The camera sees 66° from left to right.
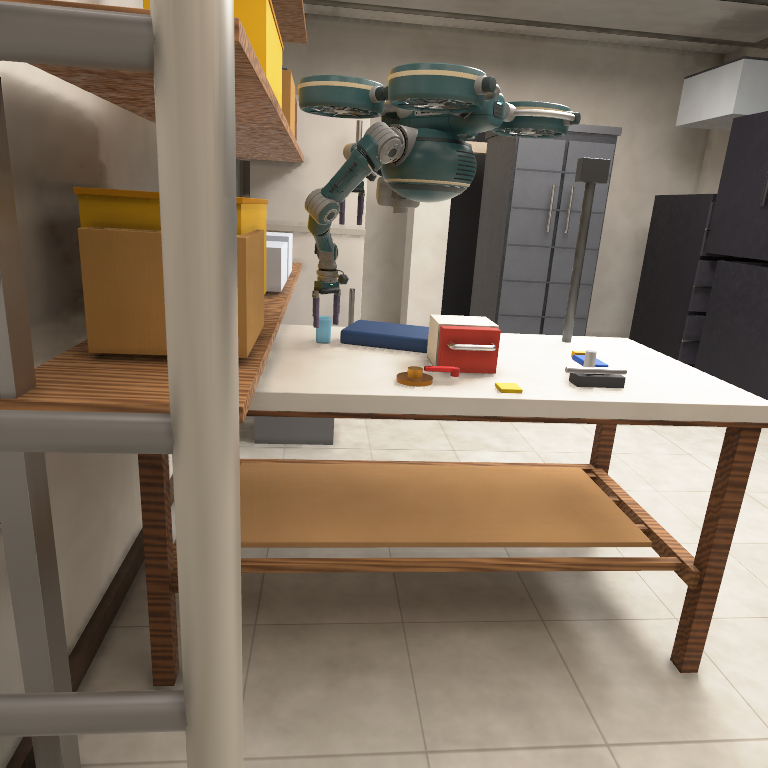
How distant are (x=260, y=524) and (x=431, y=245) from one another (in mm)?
4446

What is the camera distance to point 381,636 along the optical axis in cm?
194.4

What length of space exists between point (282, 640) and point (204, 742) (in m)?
1.442

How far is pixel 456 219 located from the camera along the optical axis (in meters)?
6.668

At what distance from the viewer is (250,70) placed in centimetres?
113.3

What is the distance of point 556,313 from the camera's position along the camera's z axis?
16.917ft

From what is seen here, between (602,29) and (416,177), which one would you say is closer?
(416,177)

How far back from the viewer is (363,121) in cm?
360.9

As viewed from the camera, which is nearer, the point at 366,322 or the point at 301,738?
the point at 301,738

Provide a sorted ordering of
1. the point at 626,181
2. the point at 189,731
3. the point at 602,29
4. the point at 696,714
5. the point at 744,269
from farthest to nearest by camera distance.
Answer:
1. the point at 626,181
2. the point at 602,29
3. the point at 744,269
4. the point at 696,714
5. the point at 189,731

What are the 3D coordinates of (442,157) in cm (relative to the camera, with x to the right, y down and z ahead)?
(16.4, -63.3, 163.7)

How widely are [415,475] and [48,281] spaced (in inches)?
53.72

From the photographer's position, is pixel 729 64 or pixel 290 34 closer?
pixel 290 34

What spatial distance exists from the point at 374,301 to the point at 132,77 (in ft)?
18.402

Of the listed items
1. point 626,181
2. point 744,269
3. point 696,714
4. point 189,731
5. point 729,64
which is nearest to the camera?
point 189,731

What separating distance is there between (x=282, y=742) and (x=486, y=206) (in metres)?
4.921

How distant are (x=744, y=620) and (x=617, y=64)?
6.166m

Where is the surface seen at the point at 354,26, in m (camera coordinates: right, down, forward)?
(-0.303, -3.670, 6.009)

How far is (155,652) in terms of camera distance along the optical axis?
65.22 inches

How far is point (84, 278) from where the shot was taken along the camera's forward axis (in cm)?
130.2

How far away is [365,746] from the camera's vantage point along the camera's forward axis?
154.4cm

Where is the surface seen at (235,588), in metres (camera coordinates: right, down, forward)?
(-0.133, 0.184, 0.526)

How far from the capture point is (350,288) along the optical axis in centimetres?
378.1
